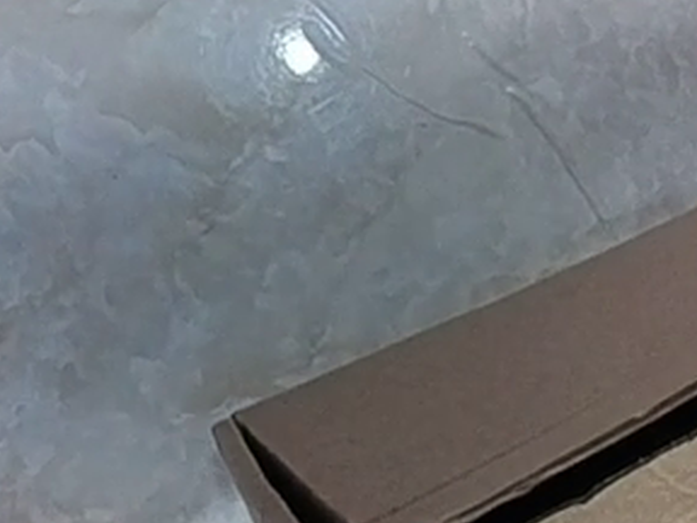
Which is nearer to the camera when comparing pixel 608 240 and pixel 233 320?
pixel 233 320

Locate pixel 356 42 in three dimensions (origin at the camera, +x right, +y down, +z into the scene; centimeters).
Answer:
(0.3, -8.4, 32.2)

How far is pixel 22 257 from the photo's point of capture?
0.257 m

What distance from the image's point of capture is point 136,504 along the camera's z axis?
255 millimetres

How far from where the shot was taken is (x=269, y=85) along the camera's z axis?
0.995 ft

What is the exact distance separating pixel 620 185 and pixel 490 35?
0.285 feet

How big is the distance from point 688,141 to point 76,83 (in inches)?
10.94

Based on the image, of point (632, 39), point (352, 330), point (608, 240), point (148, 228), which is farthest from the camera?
point (632, 39)

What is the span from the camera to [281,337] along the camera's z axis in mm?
286

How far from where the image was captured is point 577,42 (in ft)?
1.209

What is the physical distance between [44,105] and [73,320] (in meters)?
0.072

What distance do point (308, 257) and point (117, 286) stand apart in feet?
0.220

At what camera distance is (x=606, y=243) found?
0.351 metres

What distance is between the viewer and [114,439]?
257 mm

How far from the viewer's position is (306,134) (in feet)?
1.000

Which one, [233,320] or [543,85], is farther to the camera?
[543,85]

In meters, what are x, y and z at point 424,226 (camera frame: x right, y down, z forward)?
(0.028, -0.013, 0.317)

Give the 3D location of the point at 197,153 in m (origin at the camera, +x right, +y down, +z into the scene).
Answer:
(-0.052, -0.036, 0.287)

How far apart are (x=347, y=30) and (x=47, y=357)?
16.5 cm

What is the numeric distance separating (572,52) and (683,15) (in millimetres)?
88

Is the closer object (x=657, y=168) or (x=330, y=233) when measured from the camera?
(x=330, y=233)

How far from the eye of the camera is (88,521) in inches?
9.78

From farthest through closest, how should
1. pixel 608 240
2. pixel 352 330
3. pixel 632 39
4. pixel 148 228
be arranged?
1. pixel 632 39
2. pixel 608 240
3. pixel 352 330
4. pixel 148 228
